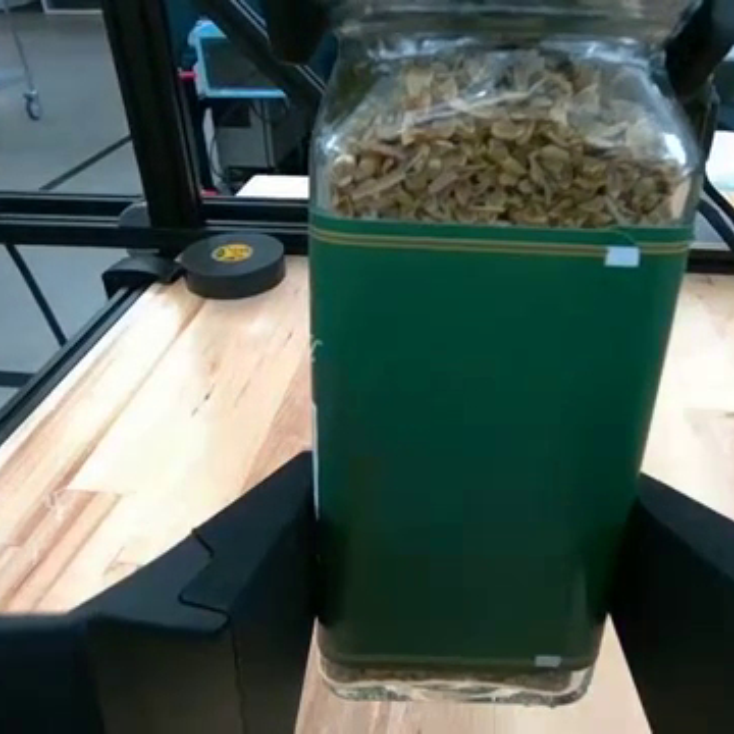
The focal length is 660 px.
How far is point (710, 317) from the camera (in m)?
0.452
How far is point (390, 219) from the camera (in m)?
0.068
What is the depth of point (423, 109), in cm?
6.5
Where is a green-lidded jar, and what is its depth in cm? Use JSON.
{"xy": [508, 166], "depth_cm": 6.6}
